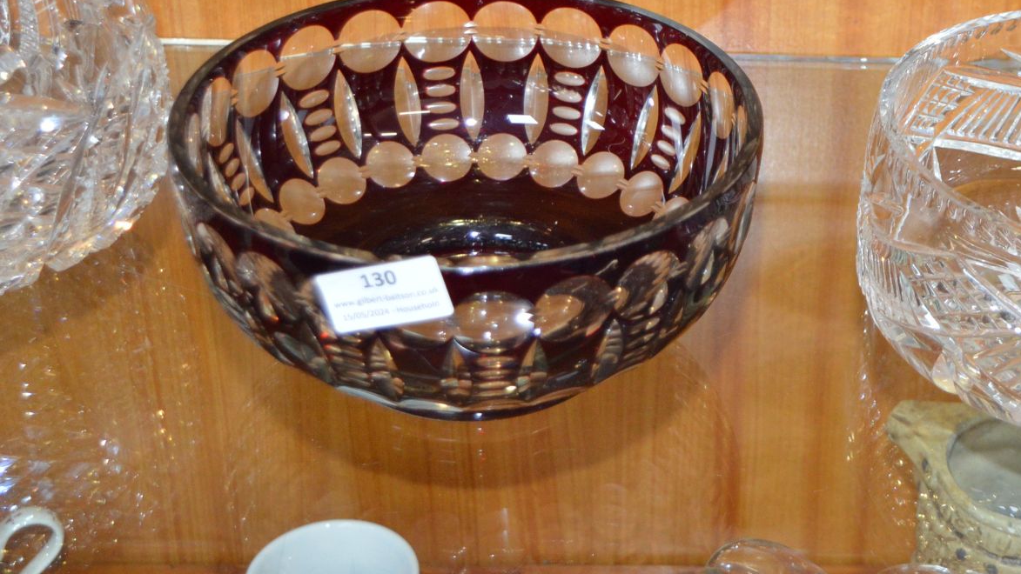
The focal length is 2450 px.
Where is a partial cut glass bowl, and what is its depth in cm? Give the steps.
Position in the image: (470, 182)
Edges: (179, 186), (751, 191)
Size in the image = sqrt((751 - 179)^2 + (191 - 186)^2) = 572 px
Real size: about 23.1 cm
Depth = focal length * real size / size in the image = 2450 * 23.1 / 572 = 98.9 cm
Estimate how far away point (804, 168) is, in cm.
107.6
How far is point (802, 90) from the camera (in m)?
1.094
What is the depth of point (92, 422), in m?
0.967
